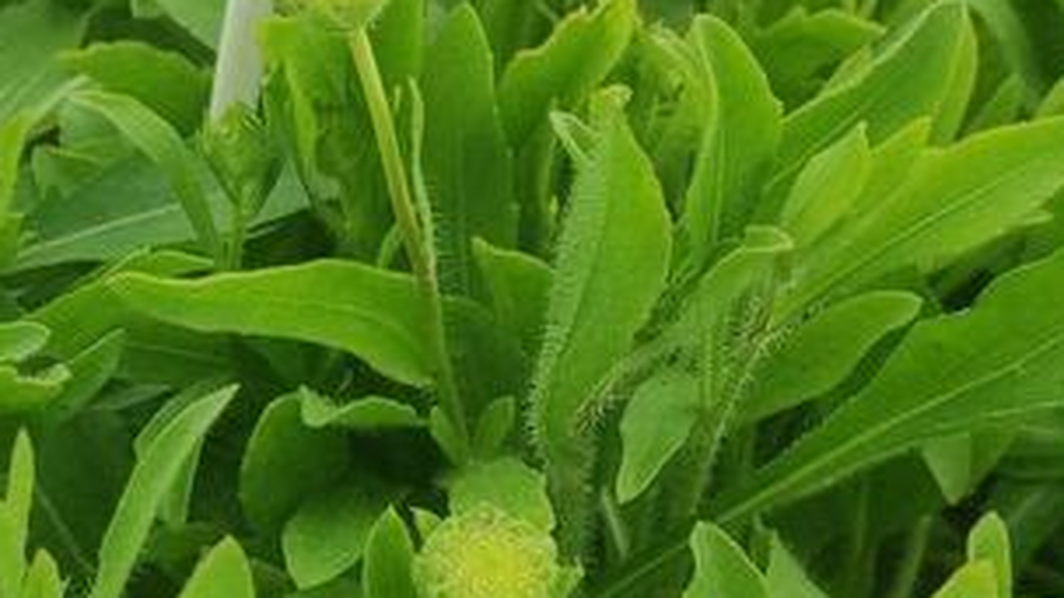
Could you estimate how far the surface at (x=533, y=435) is from the camera in inches? Format: JSON
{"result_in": 24.4}

Find the depth of the plant stem at (x=411, y=229). Report lengths in inches. Format: JSON
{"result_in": 23.7}

distance from camera to the surface at (x=1037, y=358) in inches? Format: JSON
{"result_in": 24.9}

In this picture, how far from the camera is the surface at (x=736, y=375) in inches? Format: JSON
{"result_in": 24.5}

Using depth, how far is the plant stem at (x=411, y=229) from the surface at (x=533, y=435) in inches? Format: JSON
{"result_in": 1.5}

What's the distance to the surface at (x=453, y=145) from the camera position in inches? Format: JSON
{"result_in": 25.4}

Tell me how far it is between the surface at (x=736, y=375) and the surface at (x=453, y=145). Report lengths in inches. Format: JSON
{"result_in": 2.3}

